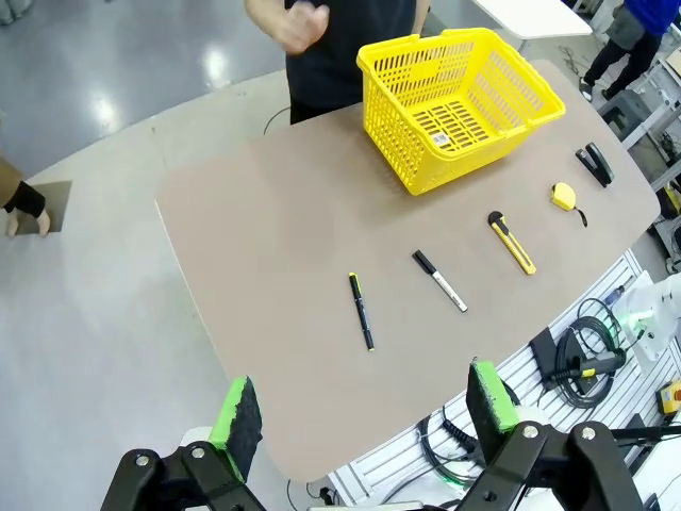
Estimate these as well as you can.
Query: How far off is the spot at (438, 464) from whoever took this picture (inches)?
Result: From the viewpoint of this photo, the spot at (438, 464) is 26.0 in away.
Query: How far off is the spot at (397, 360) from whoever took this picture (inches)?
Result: From the viewpoint of this photo, the spot at (397, 360) is 23.9 in away.
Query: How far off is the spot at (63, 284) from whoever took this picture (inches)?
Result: From the viewpoint of this photo, the spot at (63, 284) is 54.9 in away.
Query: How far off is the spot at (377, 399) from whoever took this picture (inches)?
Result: From the viewpoint of this photo, the spot at (377, 399) is 22.9 in away.
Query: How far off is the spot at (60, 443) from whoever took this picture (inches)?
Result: From the viewpoint of this photo, the spot at (60, 443) is 45.8 in away.
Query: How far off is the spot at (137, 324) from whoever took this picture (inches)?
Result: From the viewpoint of this photo, the spot at (137, 324) is 54.9 in away.
